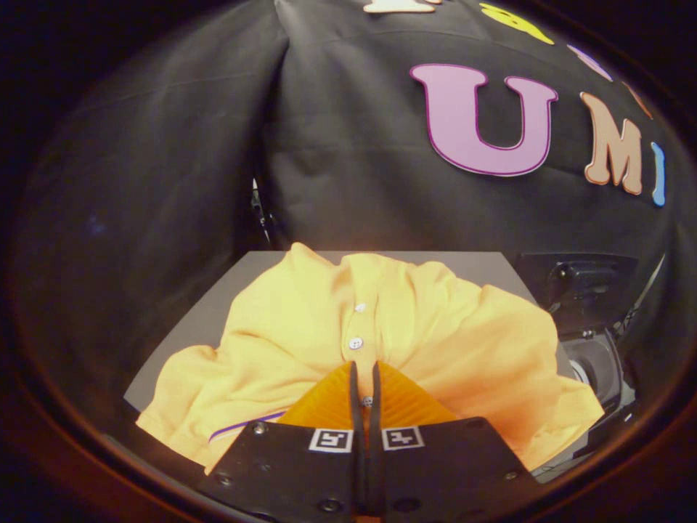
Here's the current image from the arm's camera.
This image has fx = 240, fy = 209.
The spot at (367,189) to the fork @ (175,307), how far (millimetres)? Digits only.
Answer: Not found.
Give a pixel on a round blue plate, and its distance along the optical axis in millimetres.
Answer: No round blue plate visible.
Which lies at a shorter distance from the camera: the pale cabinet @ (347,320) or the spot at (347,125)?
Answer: Not in this picture.
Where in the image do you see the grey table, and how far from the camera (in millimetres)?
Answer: (203,320), 234 mm
